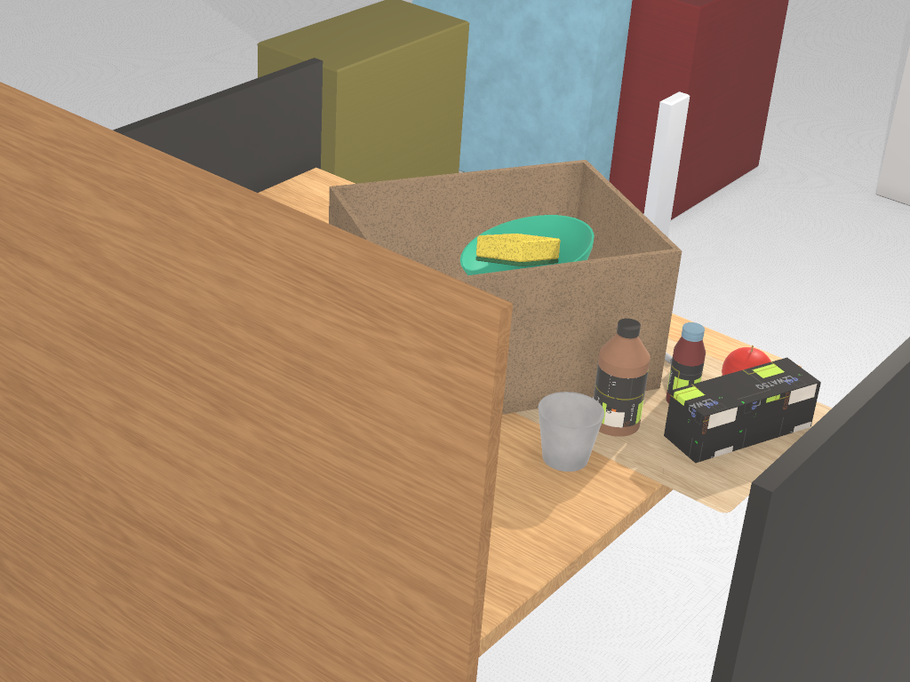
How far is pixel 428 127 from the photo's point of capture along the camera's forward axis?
3677 millimetres

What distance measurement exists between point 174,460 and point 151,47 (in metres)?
3.610

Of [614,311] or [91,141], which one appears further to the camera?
[614,311]

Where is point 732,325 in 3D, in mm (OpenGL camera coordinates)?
(700, 39, -3796)

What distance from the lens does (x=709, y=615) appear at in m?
2.845

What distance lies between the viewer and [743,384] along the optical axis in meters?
2.010

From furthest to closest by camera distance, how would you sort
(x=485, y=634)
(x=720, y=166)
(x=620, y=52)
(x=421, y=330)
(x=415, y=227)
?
(x=720, y=166)
(x=620, y=52)
(x=415, y=227)
(x=485, y=634)
(x=421, y=330)

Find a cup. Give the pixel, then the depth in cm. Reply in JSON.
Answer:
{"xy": [569, 429], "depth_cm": 189.5}

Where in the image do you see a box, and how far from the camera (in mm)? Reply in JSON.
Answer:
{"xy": [741, 409], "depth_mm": 1971}

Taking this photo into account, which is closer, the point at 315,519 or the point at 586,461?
the point at 315,519

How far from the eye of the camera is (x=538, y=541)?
1818 millimetres

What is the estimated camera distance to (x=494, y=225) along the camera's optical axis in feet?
7.353

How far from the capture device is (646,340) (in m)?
2.074

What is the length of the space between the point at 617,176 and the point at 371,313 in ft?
9.465

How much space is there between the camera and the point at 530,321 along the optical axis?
78.05 inches

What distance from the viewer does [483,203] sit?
2215mm

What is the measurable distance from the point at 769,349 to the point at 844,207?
92.2 centimetres

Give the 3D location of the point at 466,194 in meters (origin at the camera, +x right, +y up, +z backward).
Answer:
(0.016, 0.213, -2.196)

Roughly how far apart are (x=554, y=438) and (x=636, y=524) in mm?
1210
